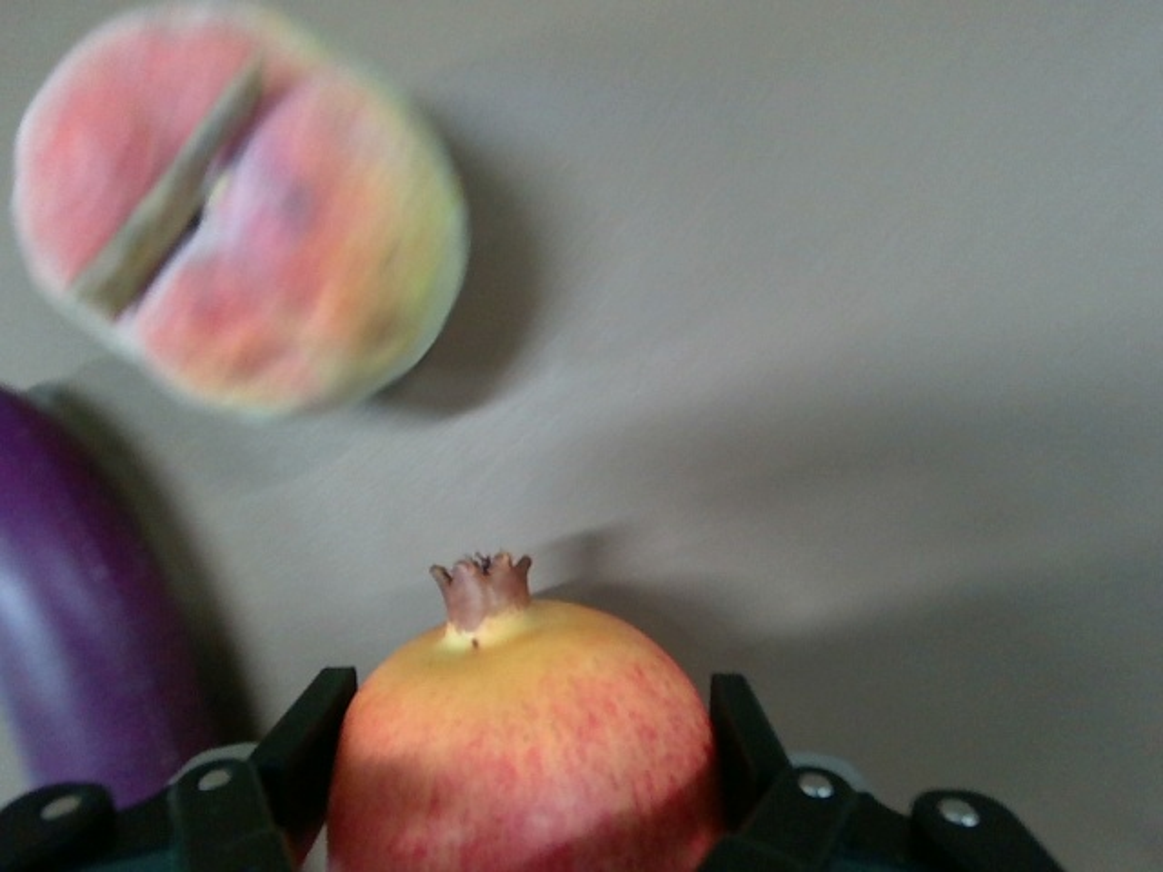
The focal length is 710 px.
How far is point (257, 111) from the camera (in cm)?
11.8
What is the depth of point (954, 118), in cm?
16.1
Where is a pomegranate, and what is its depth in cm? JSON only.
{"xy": [531, 736], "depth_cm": 11.4}
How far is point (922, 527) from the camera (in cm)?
16.6
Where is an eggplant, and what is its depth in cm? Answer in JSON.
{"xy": [102, 698], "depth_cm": 17.4}
